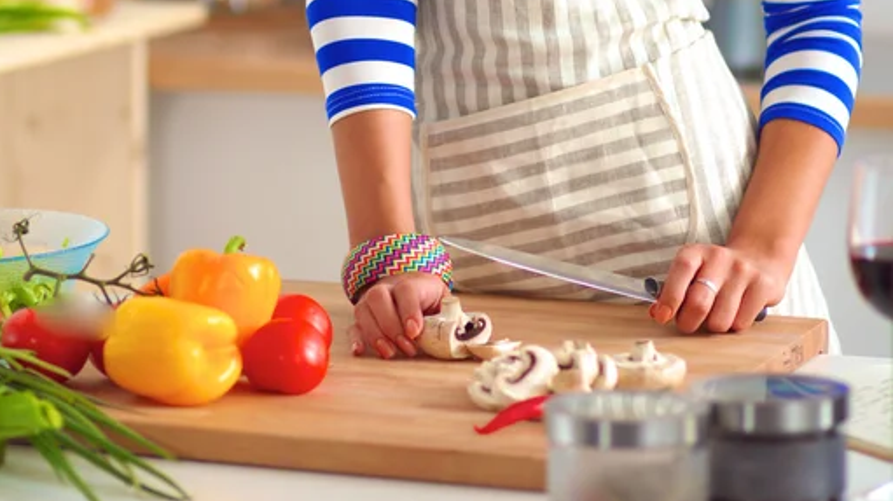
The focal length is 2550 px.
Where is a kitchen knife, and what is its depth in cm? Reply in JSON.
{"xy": [567, 269], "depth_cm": 195.8}
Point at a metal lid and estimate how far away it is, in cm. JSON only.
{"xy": [626, 419], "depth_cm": 145.4}
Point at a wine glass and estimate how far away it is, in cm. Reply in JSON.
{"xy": [872, 231], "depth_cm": 159.5}
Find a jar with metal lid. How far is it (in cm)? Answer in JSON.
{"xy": [628, 477], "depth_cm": 145.9}
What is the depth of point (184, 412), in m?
1.720
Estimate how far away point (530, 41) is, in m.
2.169
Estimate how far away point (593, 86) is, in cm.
217.7
